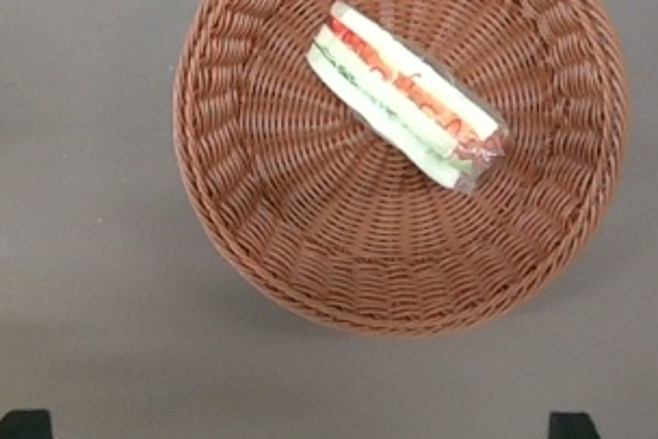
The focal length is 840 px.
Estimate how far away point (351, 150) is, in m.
0.587
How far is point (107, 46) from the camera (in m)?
0.588
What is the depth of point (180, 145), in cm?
54.3
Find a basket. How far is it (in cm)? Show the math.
Pixel: (254, 167)
Edge pixels: (174, 111), (626, 111)
Apparent size = 626 − 174 = 452 px
Real size ≈ 29.0 cm
Distance = focal length × real size / apparent size = 840 × 29.0 / 452 = 53.9 cm
